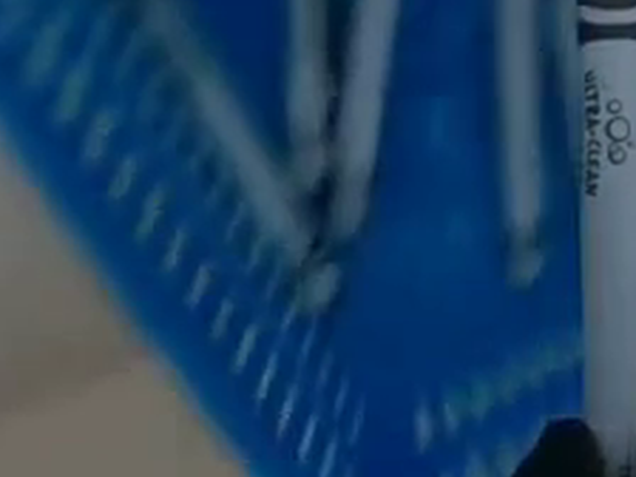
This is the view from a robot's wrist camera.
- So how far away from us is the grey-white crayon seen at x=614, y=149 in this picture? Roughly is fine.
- 3in
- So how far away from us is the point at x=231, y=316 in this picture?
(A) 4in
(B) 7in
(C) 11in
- B
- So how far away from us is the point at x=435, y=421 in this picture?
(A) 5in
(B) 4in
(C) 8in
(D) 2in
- C
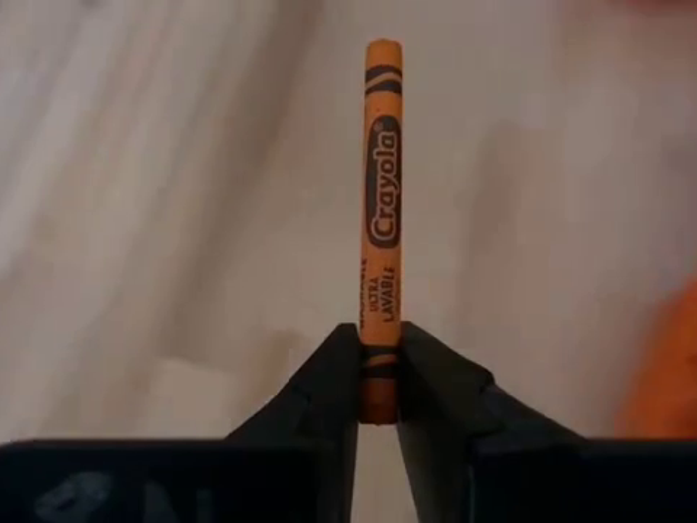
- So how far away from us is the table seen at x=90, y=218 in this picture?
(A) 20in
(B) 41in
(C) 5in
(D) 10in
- D
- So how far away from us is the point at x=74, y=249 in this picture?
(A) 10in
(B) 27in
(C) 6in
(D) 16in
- A
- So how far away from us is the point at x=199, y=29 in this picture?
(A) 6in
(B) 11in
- B
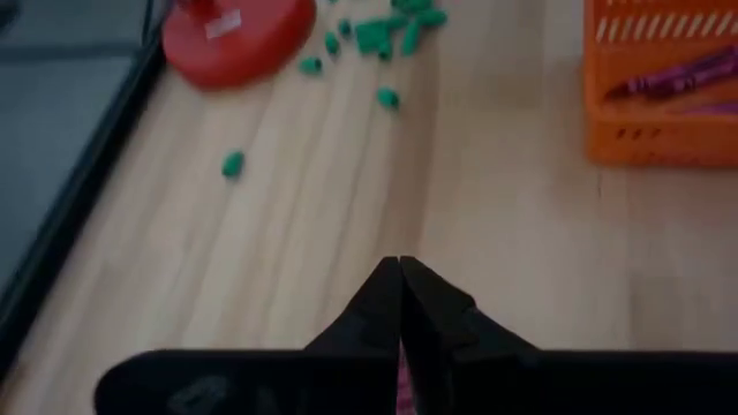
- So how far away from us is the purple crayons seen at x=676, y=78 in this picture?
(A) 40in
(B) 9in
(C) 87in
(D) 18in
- B
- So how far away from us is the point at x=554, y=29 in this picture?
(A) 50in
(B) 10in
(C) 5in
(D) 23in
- B
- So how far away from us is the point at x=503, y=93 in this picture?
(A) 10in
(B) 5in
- A
